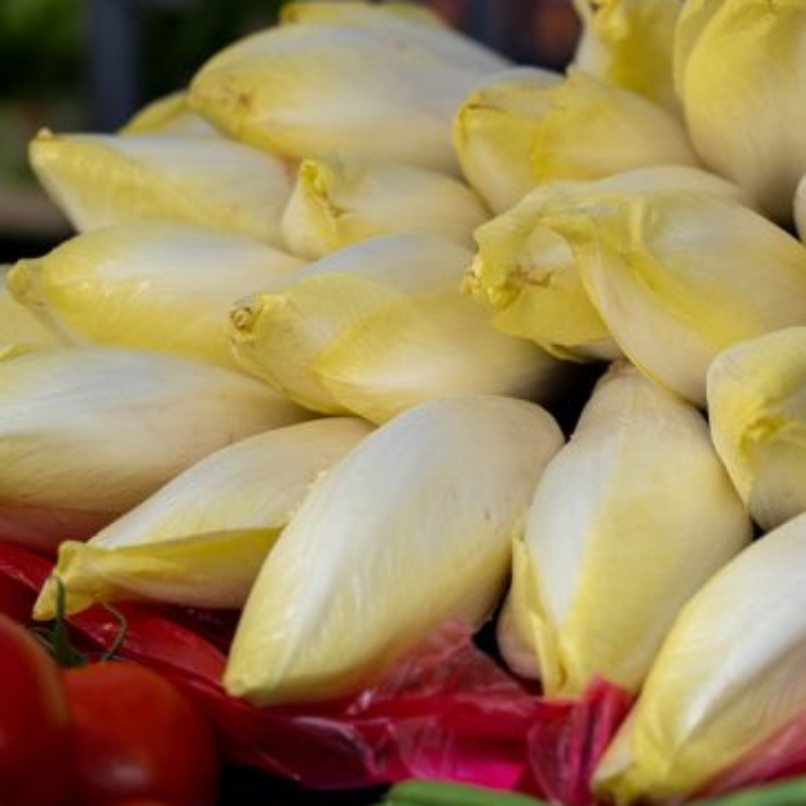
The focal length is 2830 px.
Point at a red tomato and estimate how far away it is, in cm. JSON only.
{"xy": [138, 738], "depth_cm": 78.4}
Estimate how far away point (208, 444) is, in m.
0.915
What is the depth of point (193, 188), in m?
0.990
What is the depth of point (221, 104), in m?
1.005
